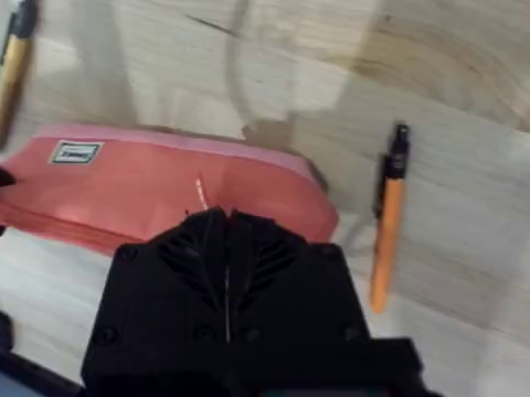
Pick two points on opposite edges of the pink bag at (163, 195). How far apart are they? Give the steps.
Physical span ≈ 19.9 cm
Opposite edges: (17, 181), (334, 212)
Span in the image = √((334 − 17)² + (212 − 181)²) = 319 px
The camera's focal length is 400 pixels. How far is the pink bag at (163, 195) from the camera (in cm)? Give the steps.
Distance from the camera = focal length × physical span ÷ span in the image = 400 × 19.9 ÷ 319 = 25.0 cm
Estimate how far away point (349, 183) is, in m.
0.27
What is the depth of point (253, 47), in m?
0.24
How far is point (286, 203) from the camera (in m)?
0.23
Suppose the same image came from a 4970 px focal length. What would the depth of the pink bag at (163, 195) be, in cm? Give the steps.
Distance from the camera = focal length × physical span ÷ span in the image = 4970 × 19.9 ÷ 319 = 310.0 cm
